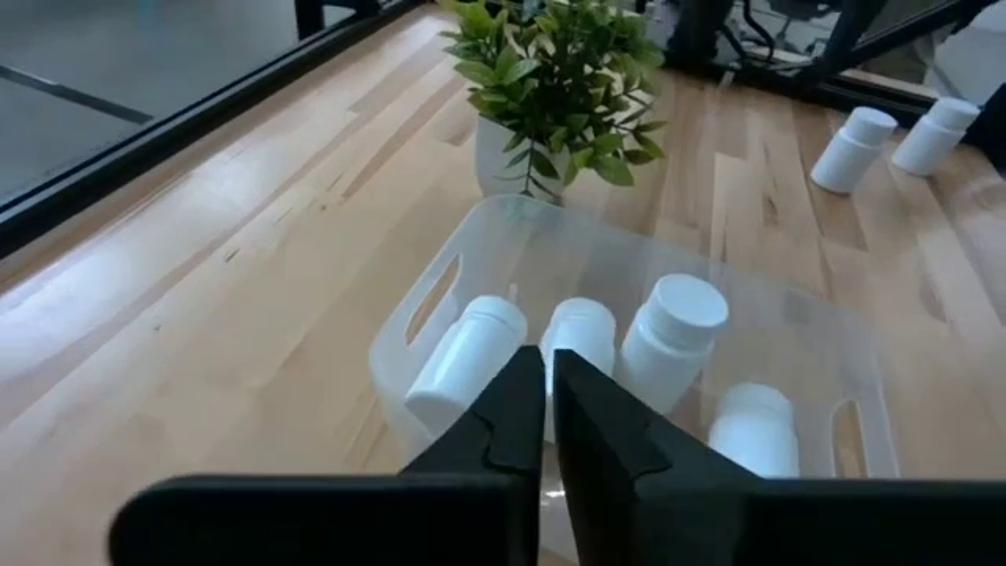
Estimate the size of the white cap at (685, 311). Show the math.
Physical span ≈ 3.5 cm
Opposite edges: (650, 294), (718, 328)
Span in the image = sqrt((718 - 650)^2 + (328 - 294)^2) = 76 px
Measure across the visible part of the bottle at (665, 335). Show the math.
Physical span ≈ 4.3 cm
Opposite edges: (635, 314), (705, 363)
Span in the image = sqrt((705 - 635)^2 + (363 - 314)^2) = 85 px
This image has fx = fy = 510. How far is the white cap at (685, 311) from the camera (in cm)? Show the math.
Distance = focal length * physical span / span in the image = 510 * 3.5 / 76 = 23.5 cm
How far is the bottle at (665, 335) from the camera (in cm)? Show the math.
Distance = focal length * physical span / span in the image = 510 * 4.3 / 85 = 25.8 cm
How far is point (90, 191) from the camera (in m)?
0.338
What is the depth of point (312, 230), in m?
0.350
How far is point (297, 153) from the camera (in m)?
0.409
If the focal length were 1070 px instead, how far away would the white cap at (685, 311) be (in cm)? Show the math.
Distance = focal length * physical span / span in the image = 1070 * 3.5 / 76 = 49.3 cm
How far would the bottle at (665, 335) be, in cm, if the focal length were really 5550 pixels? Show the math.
Distance = focal length * physical span / span in the image = 5550 * 4.3 / 85 = 280.8 cm
